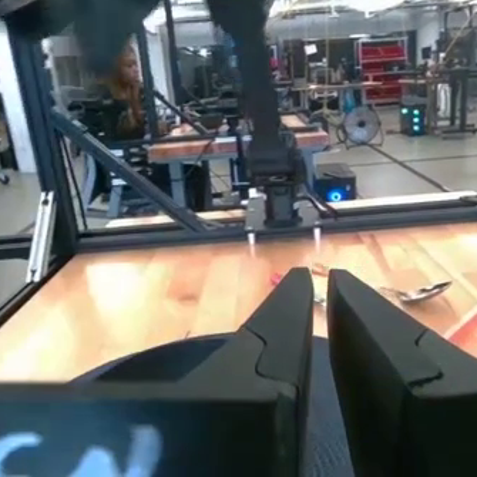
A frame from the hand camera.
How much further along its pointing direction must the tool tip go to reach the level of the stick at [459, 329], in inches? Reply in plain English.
Only counting the approach direction, the stick at [459, 329] is forward of the fingertip plane by 11.2 in.

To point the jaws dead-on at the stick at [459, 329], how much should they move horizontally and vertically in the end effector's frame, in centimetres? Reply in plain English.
To line the gripper up with the stick at [459, 329] in its own frame, it should move 16.8 cm right and 20.5 cm down.

